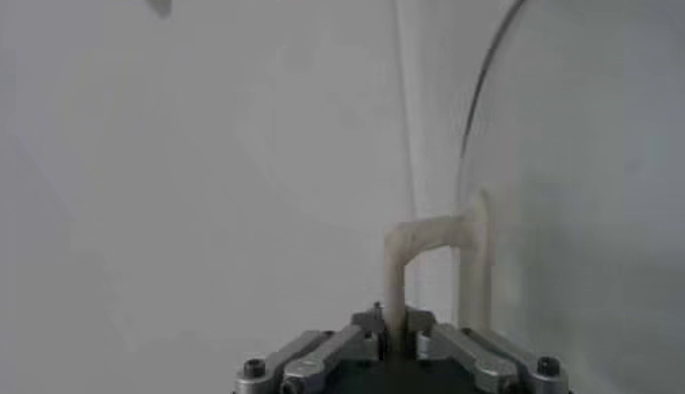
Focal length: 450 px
Q1. Is it the case that pixel (626,286) lies farther from the camera than pixel (383,221)?
A1. no

Q2. In this picture, how far from the camera is pixel (580,294)? A rough figure will do.
A2. 0.19 meters

Q3. Which would the camera see as farther away: pixel (543,30) or pixel (252,314)?
A3. pixel (252,314)

Q4. So how far is pixel (539,68) from pixel (2,236)? A rough figure will do.
A4. 0.56 meters

Q5. Which one is less deep in the scene, pixel (2,236) or pixel (539,68)?
A5. pixel (539,68)

Q6. Using depth, how far is pixel (383,221) from pixel (252,314)? A rough figure will do.
A6. 0.19 meters

